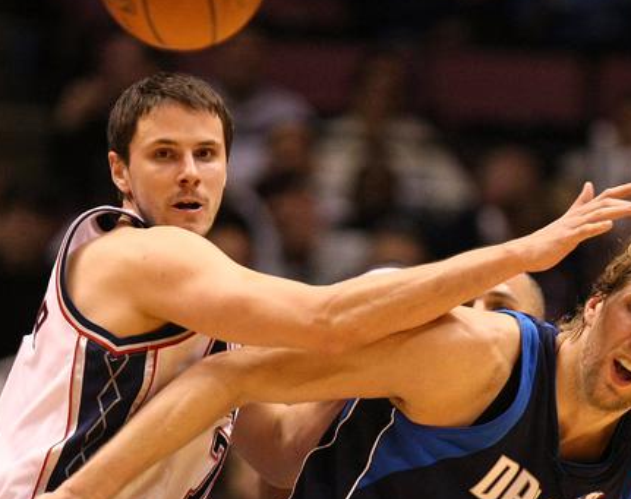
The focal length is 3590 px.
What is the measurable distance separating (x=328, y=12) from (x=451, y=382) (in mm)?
14870

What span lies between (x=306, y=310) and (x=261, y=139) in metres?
11.9

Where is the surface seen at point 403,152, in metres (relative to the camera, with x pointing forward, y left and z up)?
(21.11, -0.52, 0.57)

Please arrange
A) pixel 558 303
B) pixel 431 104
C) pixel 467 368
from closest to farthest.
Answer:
pixel 467 368
pixel 558 303
pixel 431 104

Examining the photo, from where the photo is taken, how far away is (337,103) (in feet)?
73.8

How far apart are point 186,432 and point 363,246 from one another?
1088 centimetres

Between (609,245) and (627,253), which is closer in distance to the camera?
(627,253)

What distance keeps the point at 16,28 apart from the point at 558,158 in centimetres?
445

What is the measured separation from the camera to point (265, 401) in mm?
8656

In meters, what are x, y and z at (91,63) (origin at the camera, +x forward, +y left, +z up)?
(21.24, 1.33, 1.10)

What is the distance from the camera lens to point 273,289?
330 inches

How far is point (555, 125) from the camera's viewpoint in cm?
2228

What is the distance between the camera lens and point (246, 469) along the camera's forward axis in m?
15.6

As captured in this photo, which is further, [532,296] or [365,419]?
[532,296]

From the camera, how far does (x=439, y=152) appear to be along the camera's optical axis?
2156cm

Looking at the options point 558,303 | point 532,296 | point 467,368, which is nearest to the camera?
point 467,368

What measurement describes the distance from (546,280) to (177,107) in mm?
9558

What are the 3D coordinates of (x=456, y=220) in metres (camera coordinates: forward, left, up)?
(19.17, -0.75, 0.16)

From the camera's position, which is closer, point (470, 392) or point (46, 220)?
point (470, 392)

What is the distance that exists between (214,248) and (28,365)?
1.74 ft

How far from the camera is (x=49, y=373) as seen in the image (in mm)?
8470

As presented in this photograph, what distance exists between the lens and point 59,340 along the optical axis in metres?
8.50

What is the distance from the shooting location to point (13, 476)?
836 cm
